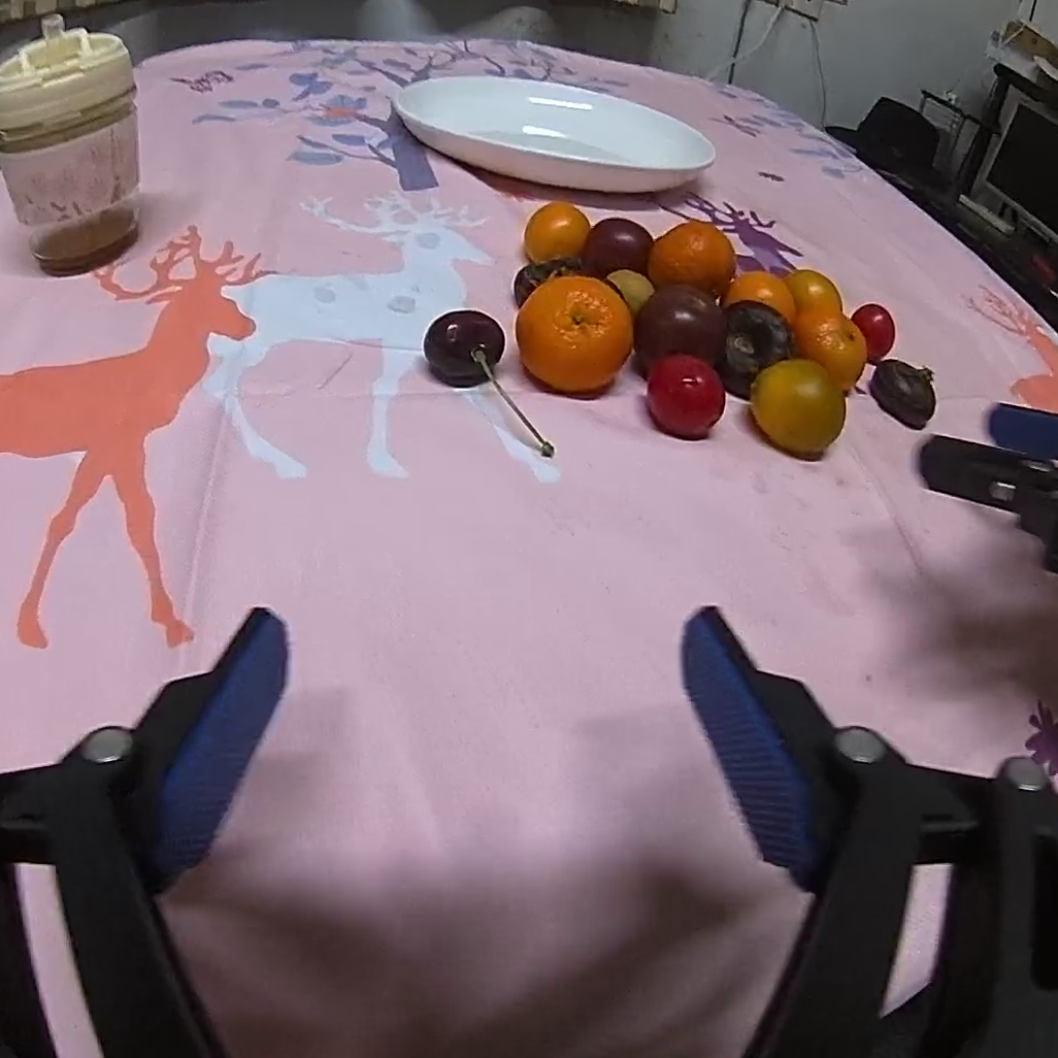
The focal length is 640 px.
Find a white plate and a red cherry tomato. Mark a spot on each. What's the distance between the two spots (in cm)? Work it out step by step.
White plate: pixel (519, 128), depth ≈ 48.2 cm
Red cherry tomato: pixel (685, 389), depth ≈ 22.2 cm
Offset in the image plane ≈ 25.4 cm
Depth offset = 48.2 - 22.2 = 26.0 cm
Distance = √(offset in the image plane² + depth offset²) = √(25.4² + 26.0²) = 36.3 cm
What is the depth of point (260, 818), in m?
0.122
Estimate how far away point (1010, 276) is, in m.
0.831
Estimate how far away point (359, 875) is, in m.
0.115
